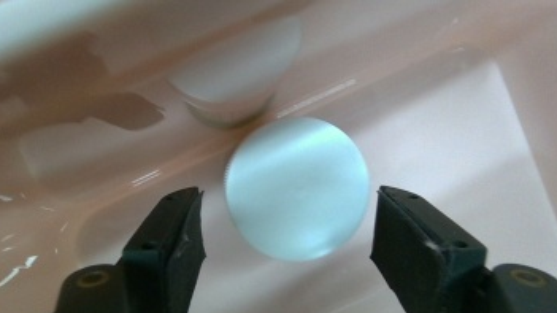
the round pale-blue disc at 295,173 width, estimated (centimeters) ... 4.0
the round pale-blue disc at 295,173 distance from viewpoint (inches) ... 3.7
